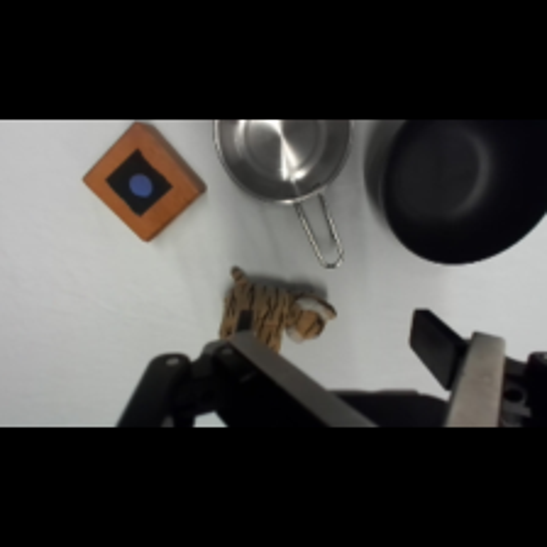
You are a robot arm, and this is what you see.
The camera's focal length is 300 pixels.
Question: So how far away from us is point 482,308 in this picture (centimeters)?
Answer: 40.4 cm

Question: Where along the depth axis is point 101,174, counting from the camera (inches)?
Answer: 11.9 in

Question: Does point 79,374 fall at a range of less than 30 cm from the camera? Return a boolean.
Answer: false

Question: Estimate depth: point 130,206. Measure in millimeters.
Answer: 314 mm

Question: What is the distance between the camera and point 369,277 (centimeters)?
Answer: 38.5 cm

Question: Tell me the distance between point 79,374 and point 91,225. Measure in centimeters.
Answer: 22.6 cm

